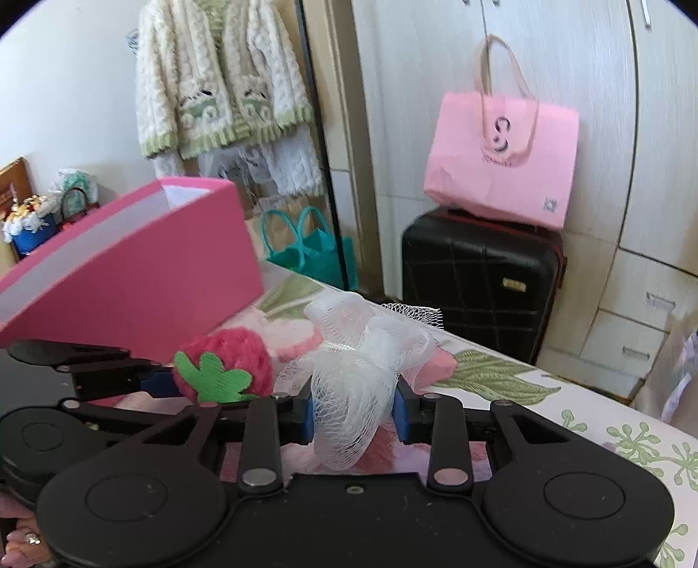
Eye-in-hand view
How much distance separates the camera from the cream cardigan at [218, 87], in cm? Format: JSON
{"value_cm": 72.2}
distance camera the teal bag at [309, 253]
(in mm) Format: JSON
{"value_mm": 940}
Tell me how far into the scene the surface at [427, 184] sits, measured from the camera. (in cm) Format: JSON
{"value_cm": 66.2}
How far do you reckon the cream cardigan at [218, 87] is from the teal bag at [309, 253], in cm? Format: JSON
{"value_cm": 59.1}
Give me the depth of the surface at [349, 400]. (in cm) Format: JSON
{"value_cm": 12.3}
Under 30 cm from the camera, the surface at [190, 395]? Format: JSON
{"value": true}
